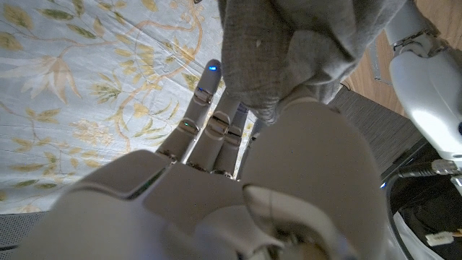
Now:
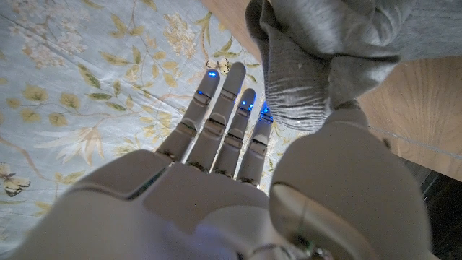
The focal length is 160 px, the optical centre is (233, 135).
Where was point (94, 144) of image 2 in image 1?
[64, 78]
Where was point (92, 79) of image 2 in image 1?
out of view
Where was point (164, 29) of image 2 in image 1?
out of view
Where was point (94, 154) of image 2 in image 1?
[67, 90]
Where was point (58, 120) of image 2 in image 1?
[10, 42]
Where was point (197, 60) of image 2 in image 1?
out of view
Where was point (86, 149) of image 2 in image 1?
[56, 83]
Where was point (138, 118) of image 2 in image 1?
[112, 49]
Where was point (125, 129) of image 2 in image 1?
[98, 63]
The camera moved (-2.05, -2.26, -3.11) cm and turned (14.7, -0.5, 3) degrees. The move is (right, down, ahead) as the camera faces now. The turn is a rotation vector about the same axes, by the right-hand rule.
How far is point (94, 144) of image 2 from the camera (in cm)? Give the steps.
In image 1: (64, 78)
Lens distortion: small
Corrected for the turn = (64, 78) rotated by (-14.7, 0.5, -3) degrees = (73, 130)
Parallax in x = 73 - 94 = -21 px
Pixels from centre = 73 - 233 = -160 px
Depth = (focal length · move right - pixels from centre · move ahead) / parallax = (160 · (-2.05) - (-160) · (-3.11)) / (-21) = (-328 - 497.6) / (-21) = -825.6 / (-21) = 39.3 cm
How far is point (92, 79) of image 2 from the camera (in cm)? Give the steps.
In image 1: out of view, so can't triangulate
Depth by eye ≈ 34.4 cm
